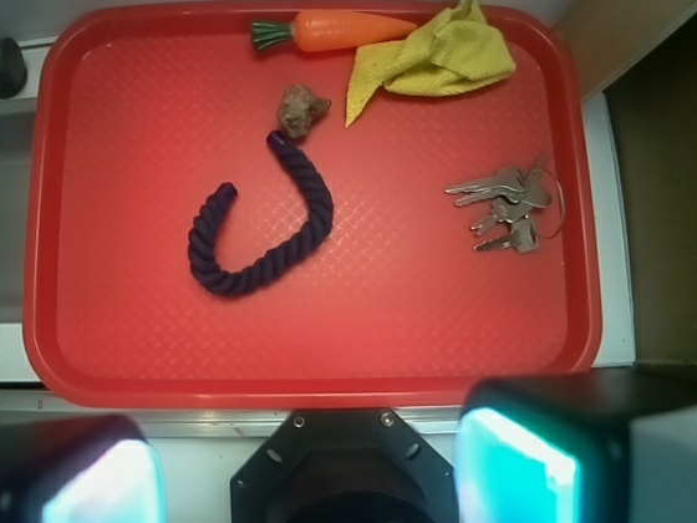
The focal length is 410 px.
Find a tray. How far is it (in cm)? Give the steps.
Position in the image: (306, 353)
Endpoints: (29, 205), (591, 202)
Size in the image = sqrt((591 - 29)^2 + (205 - 202)^2) = 562 px
True size: about 41.0 cm
Distance = focal length * true size / size in the image = 410 * 41.0 / 562 = 29.9 cm
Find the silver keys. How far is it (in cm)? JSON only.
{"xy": [505, 209], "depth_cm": 30.3}
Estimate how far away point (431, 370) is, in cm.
29.8
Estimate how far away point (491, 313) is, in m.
0.30
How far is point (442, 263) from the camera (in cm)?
30.3
